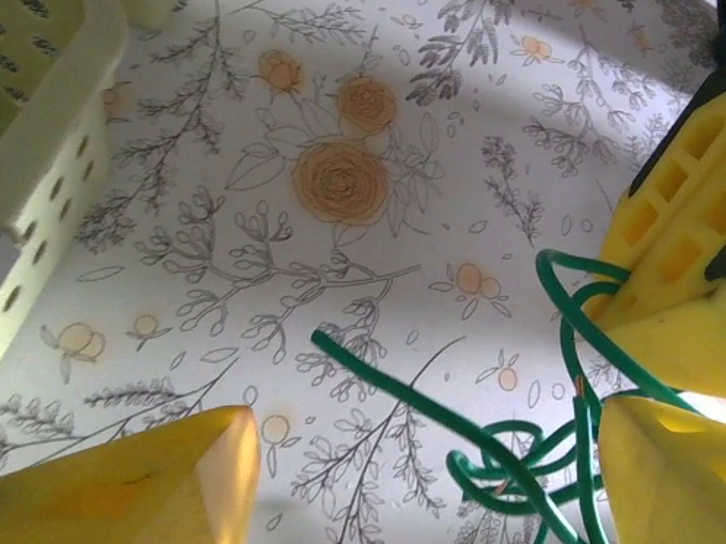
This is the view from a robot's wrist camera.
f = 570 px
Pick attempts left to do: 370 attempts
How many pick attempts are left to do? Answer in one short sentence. There are 370 attempts left to do.
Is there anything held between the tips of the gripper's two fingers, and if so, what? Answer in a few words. Nothing between the fingertips
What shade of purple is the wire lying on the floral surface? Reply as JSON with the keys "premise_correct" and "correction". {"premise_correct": false, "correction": "The wire is green, not purple."}
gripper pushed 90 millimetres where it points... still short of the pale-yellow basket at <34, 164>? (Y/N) N
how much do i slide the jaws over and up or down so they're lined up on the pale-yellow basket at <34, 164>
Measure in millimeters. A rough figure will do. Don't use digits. left: eighty-one millimetres / up: thirty-two millimetres
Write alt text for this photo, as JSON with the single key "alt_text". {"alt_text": "A yellow gripper over a white surface printed with flowers and sprigs, with a tangled green wire at the lower right and part of a pale basket at the upper left."}
